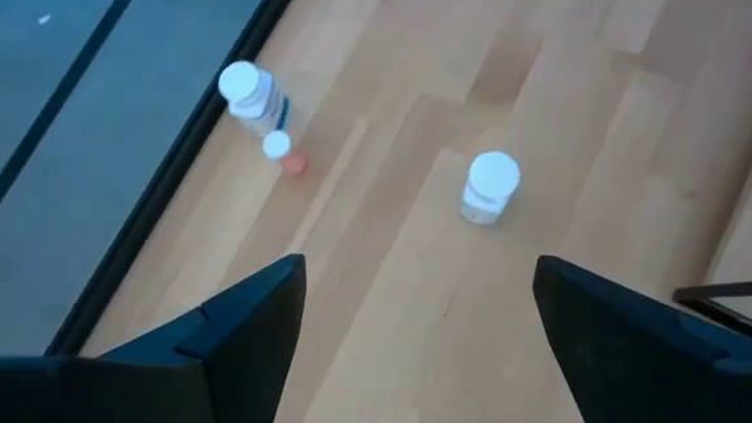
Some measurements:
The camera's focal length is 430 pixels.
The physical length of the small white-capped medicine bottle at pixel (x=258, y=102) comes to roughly 81 mm.
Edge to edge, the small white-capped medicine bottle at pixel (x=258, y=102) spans 52 mm.
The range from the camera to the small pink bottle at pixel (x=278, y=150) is 393 mm.
